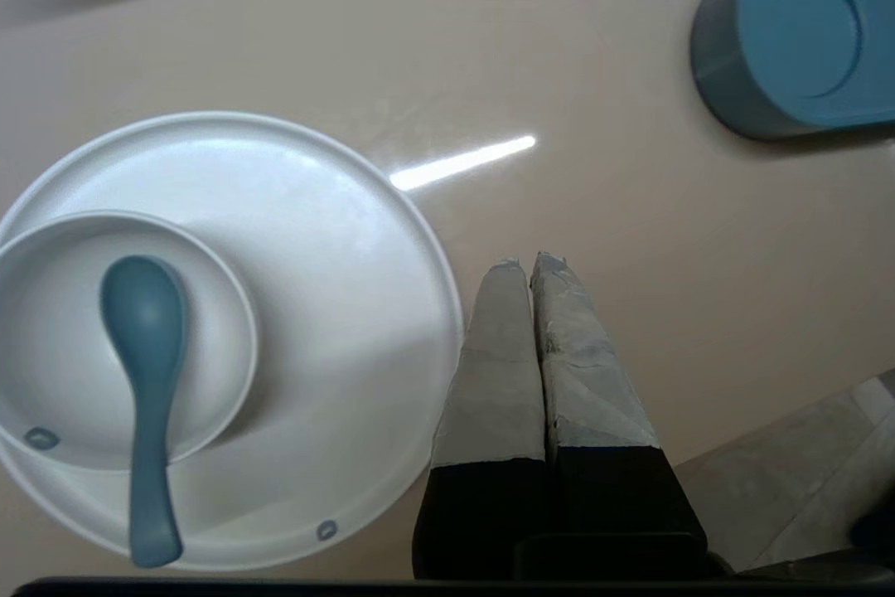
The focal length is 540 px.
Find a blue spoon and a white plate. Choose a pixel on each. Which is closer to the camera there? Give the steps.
Blue spoon: pixel (142, 293), depth ≈ 25.1 cm
White plate: pixel (318, 454), depth ≈ 29.5 cm
Depths: 25.1 < 29.5
Closer to the camera: blue spoon
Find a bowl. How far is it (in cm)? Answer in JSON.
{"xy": [45, 382], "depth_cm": 24.1}
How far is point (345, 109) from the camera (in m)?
0.290
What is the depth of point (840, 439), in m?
1.222
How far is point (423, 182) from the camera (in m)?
0.301
